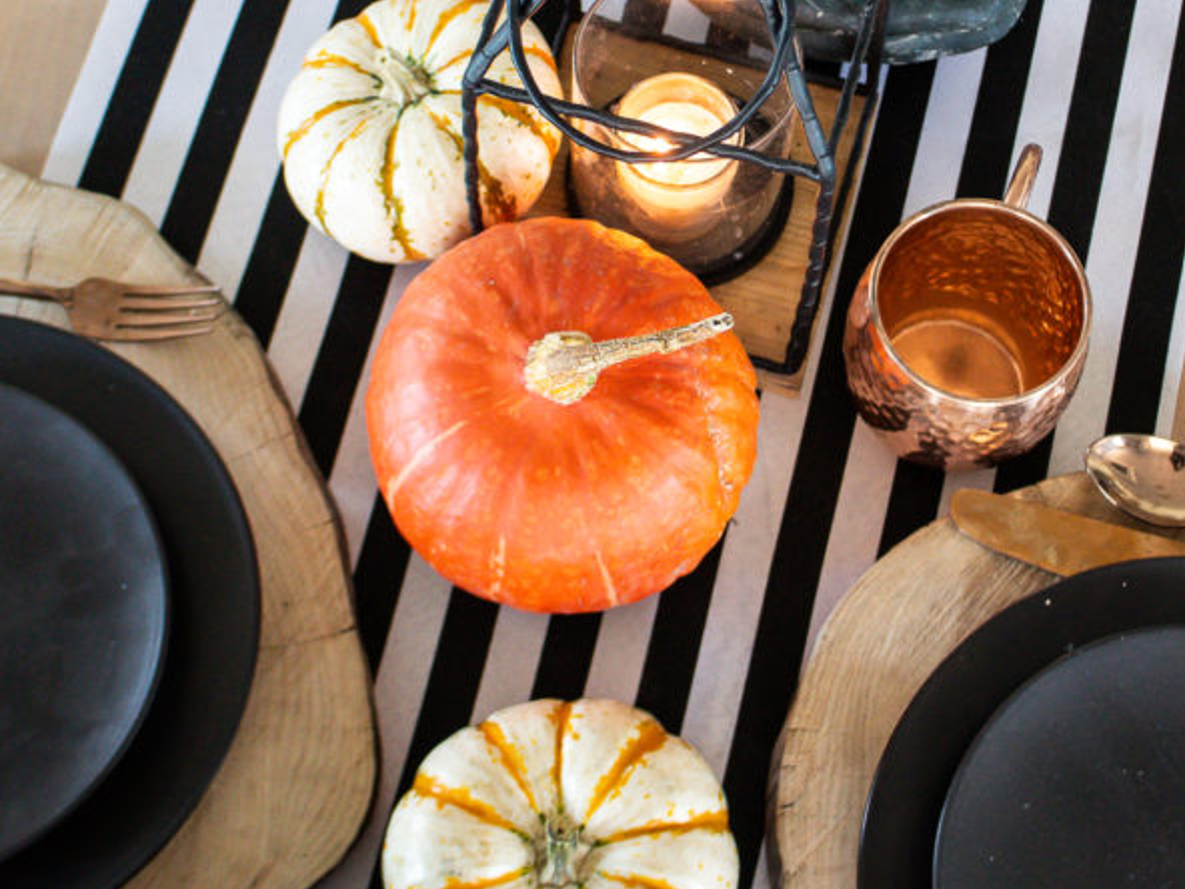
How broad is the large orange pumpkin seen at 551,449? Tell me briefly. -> 154 millimeters wide.
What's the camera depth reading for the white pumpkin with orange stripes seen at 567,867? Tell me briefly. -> Depth: 994 millimeters.
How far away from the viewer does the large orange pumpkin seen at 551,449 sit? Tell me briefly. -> Close to 1021 millimeters.
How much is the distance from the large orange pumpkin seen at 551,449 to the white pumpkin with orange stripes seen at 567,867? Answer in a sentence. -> They're about 156 millimeters apart.
